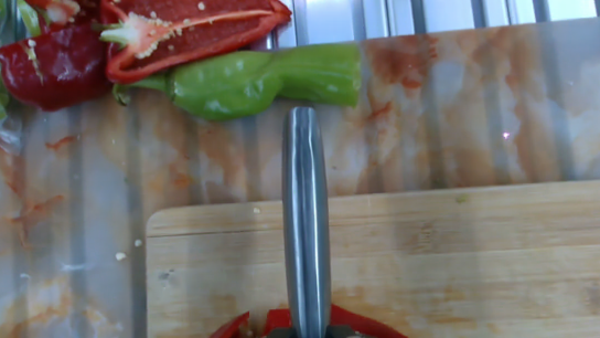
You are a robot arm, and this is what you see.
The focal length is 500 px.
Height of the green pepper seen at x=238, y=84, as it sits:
3 centimetres.
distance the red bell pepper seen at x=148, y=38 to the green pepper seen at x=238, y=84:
6 centimetres.
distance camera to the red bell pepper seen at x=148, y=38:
30 centimetres.
